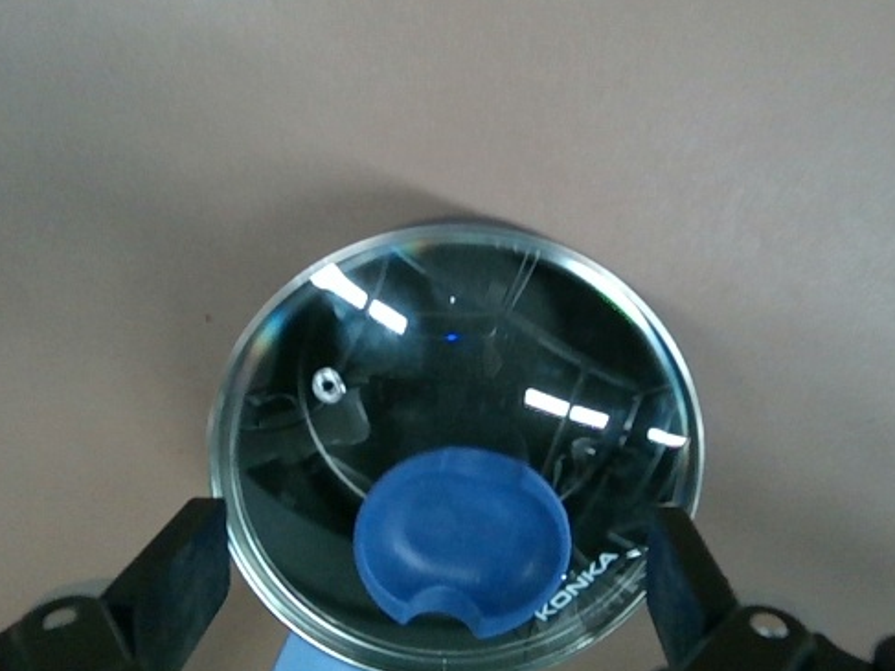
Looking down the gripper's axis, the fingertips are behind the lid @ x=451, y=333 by 3.9 inches.
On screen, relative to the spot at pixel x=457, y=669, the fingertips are higher.
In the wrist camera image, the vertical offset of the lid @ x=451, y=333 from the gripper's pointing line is 1.3 inches up.
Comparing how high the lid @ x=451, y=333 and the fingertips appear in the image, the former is higher.
